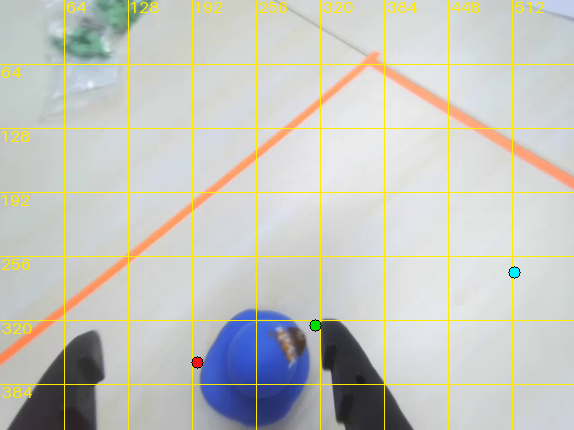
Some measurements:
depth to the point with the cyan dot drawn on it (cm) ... 18.1
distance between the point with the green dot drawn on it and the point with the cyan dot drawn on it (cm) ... 11.9
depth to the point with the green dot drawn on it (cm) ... 18.8
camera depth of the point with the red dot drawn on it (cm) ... 19.2
